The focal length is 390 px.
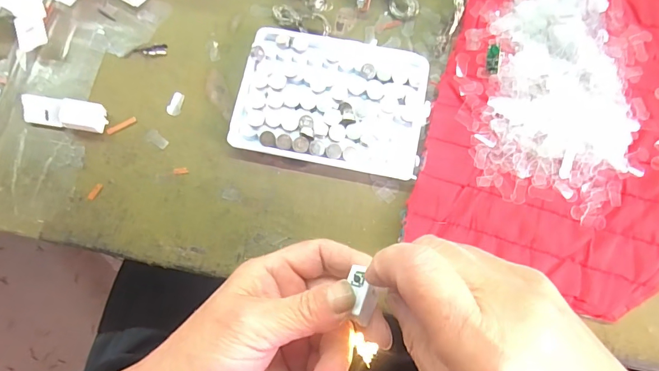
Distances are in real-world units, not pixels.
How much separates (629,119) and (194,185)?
31.1cm

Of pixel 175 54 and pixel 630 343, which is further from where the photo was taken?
pixel 175 54

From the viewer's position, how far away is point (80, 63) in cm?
29.8

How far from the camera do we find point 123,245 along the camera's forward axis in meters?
0.265

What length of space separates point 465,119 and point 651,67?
0.151 m

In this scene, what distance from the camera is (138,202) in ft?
0.892

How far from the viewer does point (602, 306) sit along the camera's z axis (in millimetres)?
254

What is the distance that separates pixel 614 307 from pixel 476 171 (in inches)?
4.83

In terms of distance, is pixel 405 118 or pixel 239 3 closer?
pixel 405 118

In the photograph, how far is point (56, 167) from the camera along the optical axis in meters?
0.277

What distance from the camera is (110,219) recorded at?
26.9cm

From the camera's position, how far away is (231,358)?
7.02 inches

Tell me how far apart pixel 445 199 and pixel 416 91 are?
8.0 cm

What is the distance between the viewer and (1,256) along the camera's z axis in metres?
1.029

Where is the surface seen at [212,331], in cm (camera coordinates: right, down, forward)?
(-5.5, 6.9, 18.4)

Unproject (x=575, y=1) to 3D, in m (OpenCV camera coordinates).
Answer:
(0.188, -0.141, 0.300)

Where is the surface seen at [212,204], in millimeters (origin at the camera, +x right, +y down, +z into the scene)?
(-82, 13, 273)

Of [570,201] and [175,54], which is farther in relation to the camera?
[175,54]

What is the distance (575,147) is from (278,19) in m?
0.239

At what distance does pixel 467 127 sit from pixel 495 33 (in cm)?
7.9

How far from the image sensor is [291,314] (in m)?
0.185
